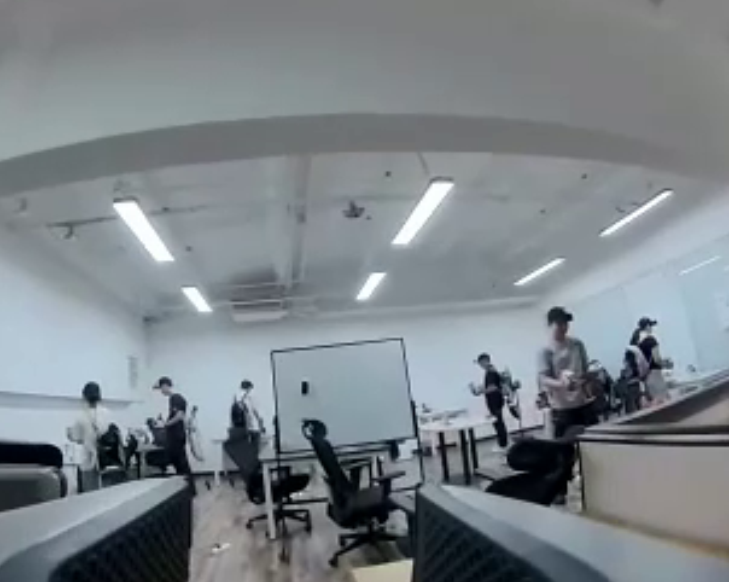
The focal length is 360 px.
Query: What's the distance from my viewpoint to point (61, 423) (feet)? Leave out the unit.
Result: 10.5
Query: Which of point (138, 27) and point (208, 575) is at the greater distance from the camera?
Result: point (208, 575)
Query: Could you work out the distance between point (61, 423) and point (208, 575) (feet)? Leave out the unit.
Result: 9.0
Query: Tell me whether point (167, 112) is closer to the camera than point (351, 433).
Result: yep
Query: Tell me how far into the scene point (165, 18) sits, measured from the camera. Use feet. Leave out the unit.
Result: 4.0
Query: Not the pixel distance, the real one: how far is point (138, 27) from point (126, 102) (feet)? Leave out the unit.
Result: 1.5
